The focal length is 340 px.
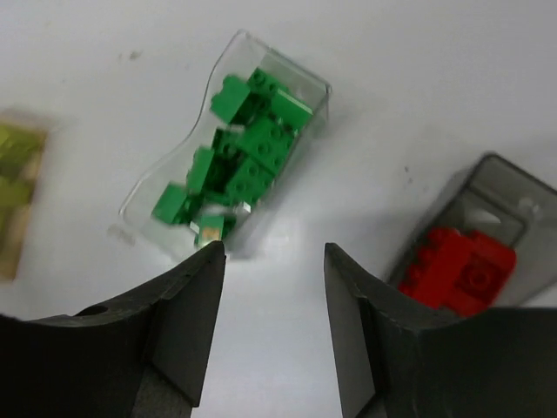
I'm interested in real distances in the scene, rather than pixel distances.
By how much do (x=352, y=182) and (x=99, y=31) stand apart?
0.282m

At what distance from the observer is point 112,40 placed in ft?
1.062

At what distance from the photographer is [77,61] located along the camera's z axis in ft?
1.081

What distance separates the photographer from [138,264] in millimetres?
313

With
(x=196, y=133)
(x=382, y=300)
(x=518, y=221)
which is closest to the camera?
(x=382, y=300)

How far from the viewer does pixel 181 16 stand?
12.31 inches

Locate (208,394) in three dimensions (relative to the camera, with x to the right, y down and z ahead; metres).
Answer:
(-0.068, 0.166, 0.298)

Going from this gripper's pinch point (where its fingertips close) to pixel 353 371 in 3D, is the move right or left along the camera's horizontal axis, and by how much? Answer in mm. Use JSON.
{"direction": "right", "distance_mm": 23}

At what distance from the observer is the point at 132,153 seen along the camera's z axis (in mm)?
317

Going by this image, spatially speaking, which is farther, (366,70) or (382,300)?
(366,70)

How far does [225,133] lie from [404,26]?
6.77 inches

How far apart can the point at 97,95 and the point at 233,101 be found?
0.168 metres

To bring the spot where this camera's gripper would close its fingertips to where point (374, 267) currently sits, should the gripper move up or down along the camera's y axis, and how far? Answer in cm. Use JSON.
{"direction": "down", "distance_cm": 3.1}

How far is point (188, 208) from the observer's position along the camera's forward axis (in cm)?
27.6

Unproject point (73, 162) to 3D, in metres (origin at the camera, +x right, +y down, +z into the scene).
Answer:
(-0.206, -0.043, 0.327)

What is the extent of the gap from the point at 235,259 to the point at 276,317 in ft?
0.199

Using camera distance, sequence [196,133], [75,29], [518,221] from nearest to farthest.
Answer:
[518,221] → [196,133] → [75,29]

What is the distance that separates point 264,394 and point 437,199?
21.8 centimetres

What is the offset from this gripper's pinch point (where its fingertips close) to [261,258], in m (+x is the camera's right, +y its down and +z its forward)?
(-0.015, 0.025, 0.145)

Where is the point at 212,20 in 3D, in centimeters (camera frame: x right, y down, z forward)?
(-6.7, -16.9, 30.7)

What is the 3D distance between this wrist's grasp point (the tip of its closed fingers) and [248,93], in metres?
0.138

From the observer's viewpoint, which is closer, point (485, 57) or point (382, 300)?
point (382, 300)

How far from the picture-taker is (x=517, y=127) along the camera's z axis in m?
0.263

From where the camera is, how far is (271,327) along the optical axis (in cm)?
29.1

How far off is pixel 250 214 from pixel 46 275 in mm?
213

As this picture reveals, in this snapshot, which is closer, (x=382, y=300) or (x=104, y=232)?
(x=382, y=300)

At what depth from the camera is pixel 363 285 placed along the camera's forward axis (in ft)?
0.310
